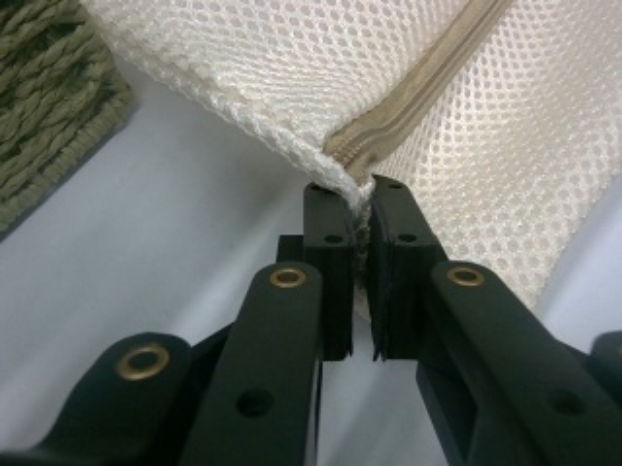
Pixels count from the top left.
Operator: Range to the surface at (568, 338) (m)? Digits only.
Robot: 0.105
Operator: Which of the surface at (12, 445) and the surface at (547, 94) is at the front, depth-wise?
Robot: surface at (12, 445)
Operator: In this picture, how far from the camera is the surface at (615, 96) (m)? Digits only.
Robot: 0.129
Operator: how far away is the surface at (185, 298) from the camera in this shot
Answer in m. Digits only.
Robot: 0.112
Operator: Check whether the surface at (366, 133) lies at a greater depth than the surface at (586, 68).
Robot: No.
